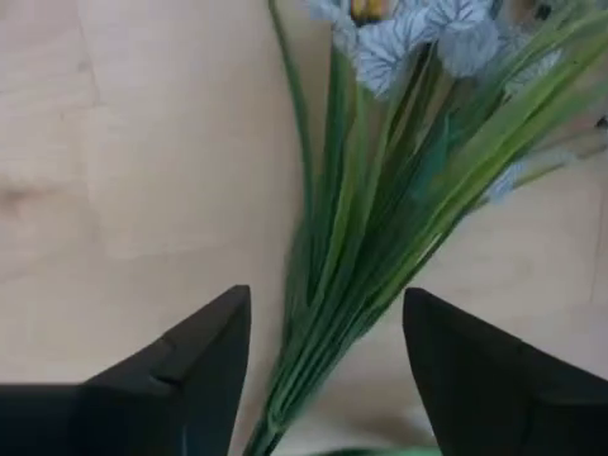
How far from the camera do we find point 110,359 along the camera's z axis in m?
0.144

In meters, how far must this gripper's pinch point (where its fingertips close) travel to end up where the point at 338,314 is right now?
0.028

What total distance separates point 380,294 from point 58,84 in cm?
11.5

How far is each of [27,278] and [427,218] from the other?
130 mm

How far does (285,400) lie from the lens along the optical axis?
15.0cm

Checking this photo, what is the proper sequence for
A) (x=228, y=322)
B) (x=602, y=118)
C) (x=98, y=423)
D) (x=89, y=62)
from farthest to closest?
(x=602, y=118) > (x=89, y=62) > (x=228, y=322) > (x=98, y=423)

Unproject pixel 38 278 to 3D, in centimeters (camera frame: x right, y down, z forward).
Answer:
(-8.7, 1.6, 13.1)

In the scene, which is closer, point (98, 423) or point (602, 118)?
point (98, 423)

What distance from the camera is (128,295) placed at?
0.450 feet

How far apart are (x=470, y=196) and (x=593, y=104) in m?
0.053

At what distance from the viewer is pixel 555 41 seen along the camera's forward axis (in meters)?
0.113

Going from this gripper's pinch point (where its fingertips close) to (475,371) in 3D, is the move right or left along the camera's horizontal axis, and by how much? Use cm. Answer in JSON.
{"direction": "right", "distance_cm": 2.3}

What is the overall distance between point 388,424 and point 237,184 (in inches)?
4.53

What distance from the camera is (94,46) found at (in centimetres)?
11.3

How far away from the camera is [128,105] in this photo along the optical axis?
0.390 feet

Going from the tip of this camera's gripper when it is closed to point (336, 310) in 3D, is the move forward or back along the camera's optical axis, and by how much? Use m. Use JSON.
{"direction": "forward", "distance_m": 0.026}

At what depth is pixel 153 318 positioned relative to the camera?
0.141 meters

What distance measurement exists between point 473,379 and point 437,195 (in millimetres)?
63

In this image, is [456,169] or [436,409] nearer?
[436,409]

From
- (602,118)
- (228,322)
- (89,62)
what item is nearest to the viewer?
(228,322)

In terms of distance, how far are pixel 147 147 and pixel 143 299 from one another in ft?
0.170

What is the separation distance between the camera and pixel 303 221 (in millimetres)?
138

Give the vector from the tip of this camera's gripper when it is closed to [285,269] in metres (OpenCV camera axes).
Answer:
(-0.014, -0.005, 0.033)

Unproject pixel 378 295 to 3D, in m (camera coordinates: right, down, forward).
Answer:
(0.024, 0.022, 0.133)

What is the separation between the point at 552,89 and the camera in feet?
0.383

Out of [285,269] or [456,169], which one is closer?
[456,169]

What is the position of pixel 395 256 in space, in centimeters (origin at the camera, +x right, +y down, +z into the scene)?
(2.8, 0.9, 12.8)
